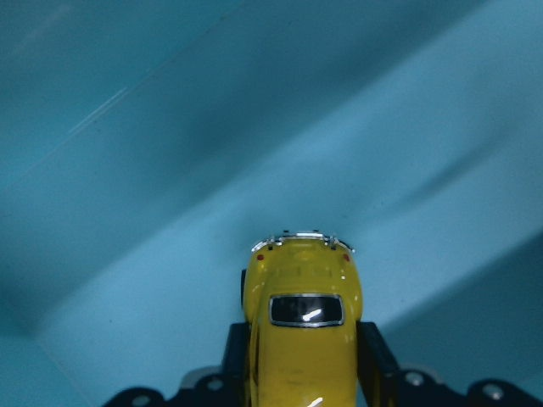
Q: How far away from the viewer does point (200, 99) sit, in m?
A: 0.176 m
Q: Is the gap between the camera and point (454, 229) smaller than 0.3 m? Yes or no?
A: yes
